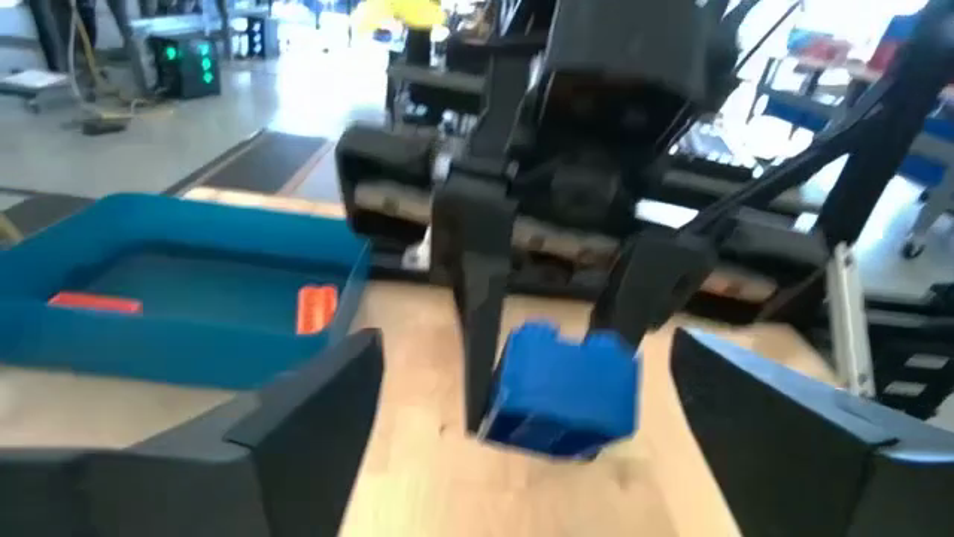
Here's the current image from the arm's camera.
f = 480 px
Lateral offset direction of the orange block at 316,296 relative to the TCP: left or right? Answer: left
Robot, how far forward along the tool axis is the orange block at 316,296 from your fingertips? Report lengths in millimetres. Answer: 296
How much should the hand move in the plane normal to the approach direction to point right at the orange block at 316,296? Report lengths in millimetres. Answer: left by 156 and down by 109
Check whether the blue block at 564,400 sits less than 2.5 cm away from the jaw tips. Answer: Yes
